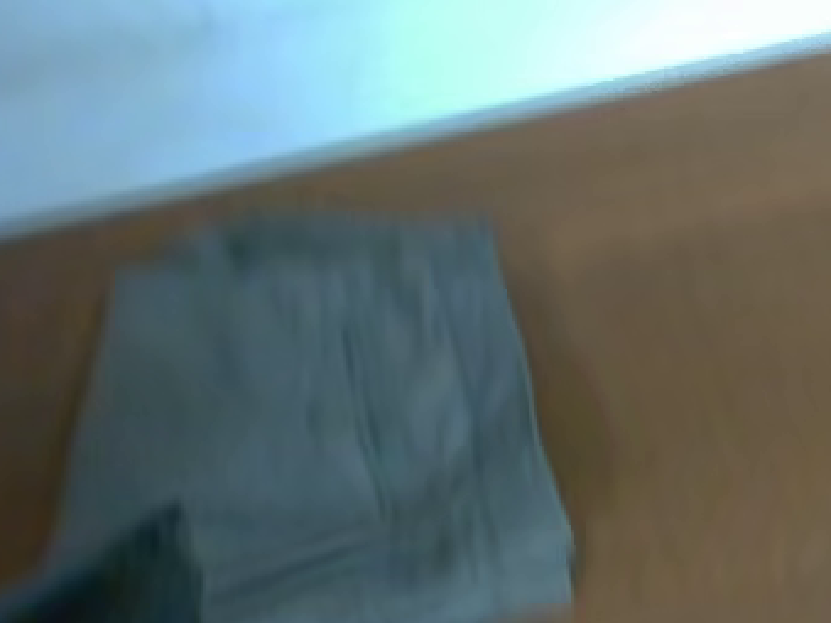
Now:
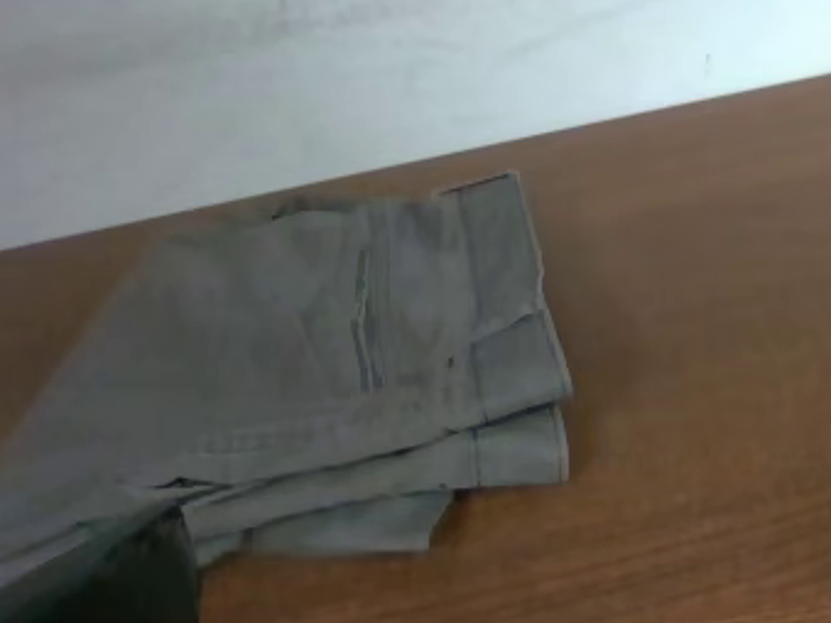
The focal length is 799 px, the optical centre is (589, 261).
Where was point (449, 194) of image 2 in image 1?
[423, 263]
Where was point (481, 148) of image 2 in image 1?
[431, 128]
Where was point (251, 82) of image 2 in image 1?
[179, 81]
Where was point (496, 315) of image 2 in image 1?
[495, 449]
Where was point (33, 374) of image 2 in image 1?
[31, 430]
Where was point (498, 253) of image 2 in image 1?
[484, 355]
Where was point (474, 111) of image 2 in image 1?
[422, 95]
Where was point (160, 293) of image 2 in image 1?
[149, 368]
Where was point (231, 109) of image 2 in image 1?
[160, 105]
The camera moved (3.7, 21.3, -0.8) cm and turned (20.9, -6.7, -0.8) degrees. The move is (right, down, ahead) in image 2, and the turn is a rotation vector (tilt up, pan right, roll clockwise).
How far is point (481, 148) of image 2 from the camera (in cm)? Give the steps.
In image 1: (431, 128)
Lens distortion: small
Corrected for the turn = (431, 128) rotated by (-20.9, 6.7, 0.8) degrees = (526, 421)
Shift in y = 421 - 148 = 273 px
Pixels from centre = 421 - 261 = 160 px
Depth = (focal length × move down - pixels from centre × move ahead) / shift = (799 × 21.3 - 160 × (-0.8)) / 273 = (17018.7 - (-128)) / 273 = 17146.7 / 273 = 62.8 cm
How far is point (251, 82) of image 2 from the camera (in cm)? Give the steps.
In image 1: (179, 81)
Lens distortion: small
Corrected for the turn = (179, 81) rotated by (-20.9, 6.7, 0.8) degrees = (297, 373)
Shift in y = 373 - 82 = 291 px
Pixels from centre = 373 - 261 = 112 px
Depth = (focal length × move down - pixels from centre × move ahead) / shift = (799 × 21.3 - 112 × (-0.8)) / 291 = (17018.7 - (-89.6)) / 291 = 17108.3 / 291 = 58.8 cm
